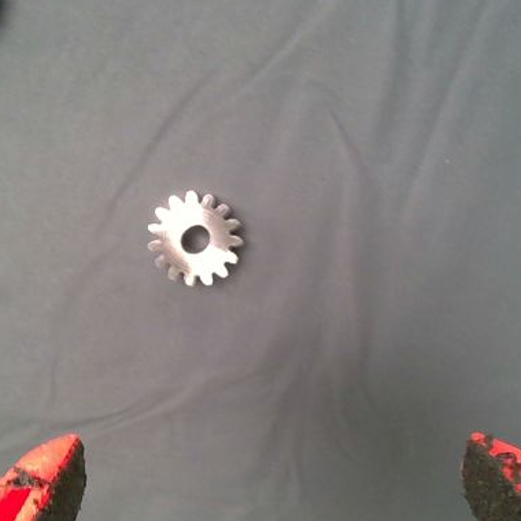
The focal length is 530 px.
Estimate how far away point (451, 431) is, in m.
0.344
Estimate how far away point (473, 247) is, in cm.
32.3
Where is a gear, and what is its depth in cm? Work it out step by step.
Location: (189, 214)
Edges: (155, 223), (234, 254)
Apparent size = √((234 - 155)² + (254 - 223)²) = 85 px
Actual size ≈ 4.6 cm
Depth = focal length × actual size / apparent size = 530 × 4.6 / 85 = 28.7 cm
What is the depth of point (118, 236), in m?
0.311
